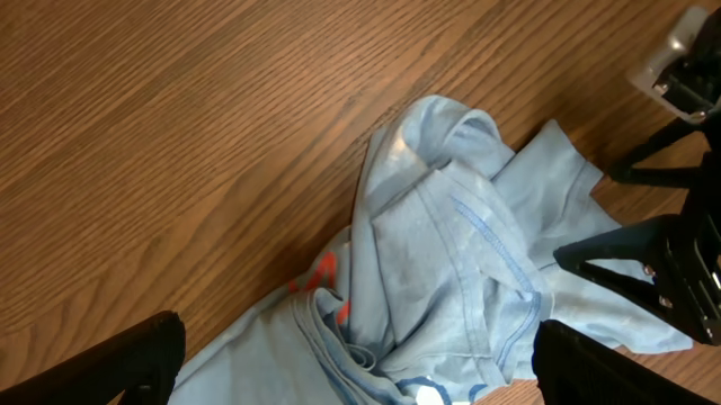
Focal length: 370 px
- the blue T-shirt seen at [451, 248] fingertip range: 0.157 metres.
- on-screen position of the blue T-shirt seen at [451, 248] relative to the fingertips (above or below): Above.
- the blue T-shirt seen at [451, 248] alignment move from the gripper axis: Right by 0.059 metres, down by 0.060 metres.
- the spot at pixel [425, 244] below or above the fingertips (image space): Above.
